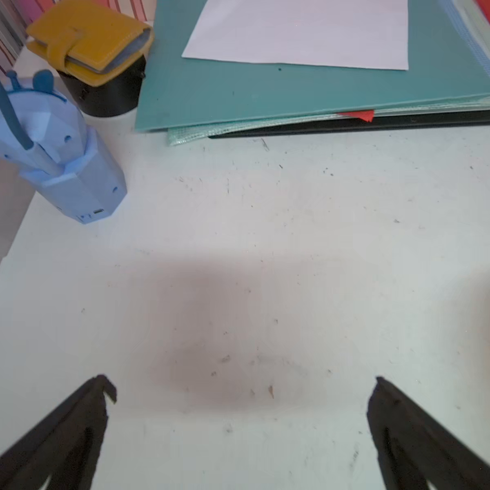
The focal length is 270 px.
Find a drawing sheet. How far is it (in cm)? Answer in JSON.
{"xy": [331, 33], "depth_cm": 26.8}
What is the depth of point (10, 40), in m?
0.39
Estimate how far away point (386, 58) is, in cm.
24.4
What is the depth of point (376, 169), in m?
0.24
